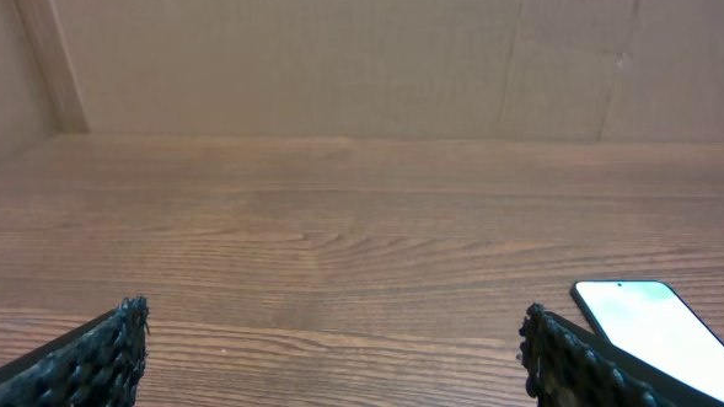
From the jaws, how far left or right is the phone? Right 22.7 centimeters.
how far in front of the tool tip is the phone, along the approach 15.5 centimeters.
